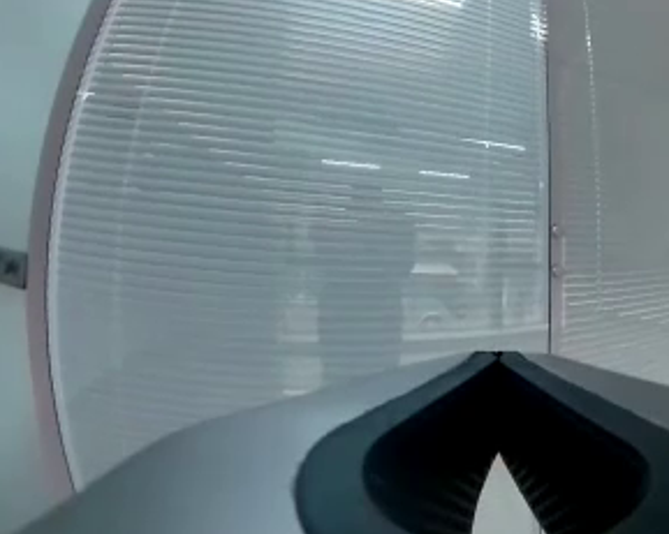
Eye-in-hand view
What's the distance from my viewpoint to the surface at (519, 21)? Measure in centimetres.
61.8

Tell me the distance from the camera to the surface at (353, 195). Measure in centimetres.
66.2

The surface at (297, 308) — depth? Measure in centimetres.
67.7

Say the depth of the surface at (248, 42). Measure in centimetres.
64.1

Tell me the distance from the camera to the surface at (327, 287). Measure in centimetres.
67.4

Camera distance of the surface at (413, 3)? Measure in centimetres.
62.4

Give me the range from the camera to the surface at (665, 357). Measure in centimetres.
66.3

